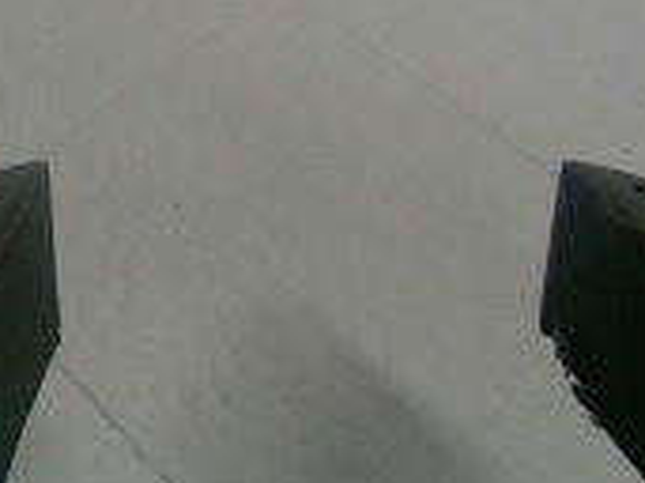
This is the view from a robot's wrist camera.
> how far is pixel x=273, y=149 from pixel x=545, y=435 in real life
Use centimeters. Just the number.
6.8
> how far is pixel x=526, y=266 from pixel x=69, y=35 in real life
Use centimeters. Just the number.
10.0
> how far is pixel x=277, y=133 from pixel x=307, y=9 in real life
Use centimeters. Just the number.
3.7
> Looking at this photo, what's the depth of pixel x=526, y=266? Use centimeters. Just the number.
15.2
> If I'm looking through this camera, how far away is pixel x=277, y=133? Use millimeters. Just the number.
158
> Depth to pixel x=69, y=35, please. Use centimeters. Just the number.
16.3
